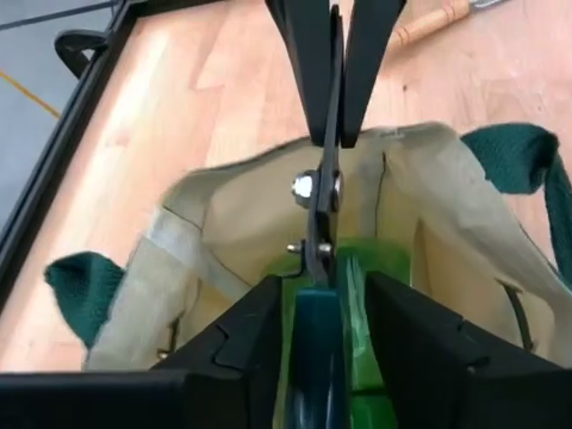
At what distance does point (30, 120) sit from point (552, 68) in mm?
2487

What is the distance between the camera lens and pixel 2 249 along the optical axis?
0.336 meters

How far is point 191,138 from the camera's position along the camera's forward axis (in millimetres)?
370

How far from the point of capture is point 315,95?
0.321ft

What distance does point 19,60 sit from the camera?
2.535 m

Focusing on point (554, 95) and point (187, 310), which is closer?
point (187, 310)

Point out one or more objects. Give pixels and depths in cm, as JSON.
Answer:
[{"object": "grey metal pruning shears", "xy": [311, 184], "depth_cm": 9.2}]

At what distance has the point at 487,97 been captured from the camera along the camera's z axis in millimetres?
306

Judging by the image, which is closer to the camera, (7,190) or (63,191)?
(63,191)

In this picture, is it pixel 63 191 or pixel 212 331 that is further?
pixel 63 191

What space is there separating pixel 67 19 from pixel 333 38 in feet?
10.595

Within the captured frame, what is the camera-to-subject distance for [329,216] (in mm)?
90

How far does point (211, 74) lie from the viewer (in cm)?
41.3

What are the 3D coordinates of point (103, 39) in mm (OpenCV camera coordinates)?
(-223, -213, 467)

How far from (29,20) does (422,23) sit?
11.059 feet

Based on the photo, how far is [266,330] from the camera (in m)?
0.074

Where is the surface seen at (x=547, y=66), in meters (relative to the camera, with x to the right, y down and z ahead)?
(0.208, -0.118, 0.307)

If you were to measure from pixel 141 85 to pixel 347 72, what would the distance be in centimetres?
39.9
